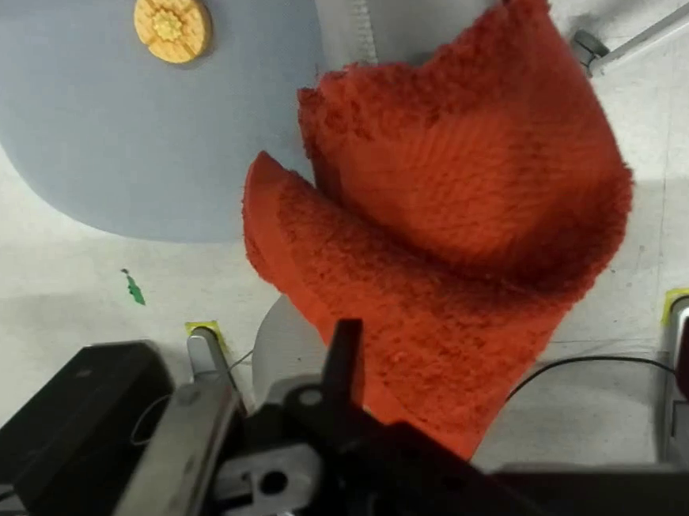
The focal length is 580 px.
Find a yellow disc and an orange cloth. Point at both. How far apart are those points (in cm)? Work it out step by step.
Yellow disc: at (159, 16), depth ≈ 58.6 cm
Orange cloth: at (448, 241), depth ≈ 18.9 cm
Offset in the image plane ≈ 37.2 cm
Depth offset = 58.6 - 18.9 = 39.7 cm
Distance = √(offset in the image plane² + depth offset²) = √(37.2² + 39.7²) = 54.4 cm
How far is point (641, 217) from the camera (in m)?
1.111
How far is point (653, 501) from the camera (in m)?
0.088
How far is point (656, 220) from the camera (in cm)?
111.1
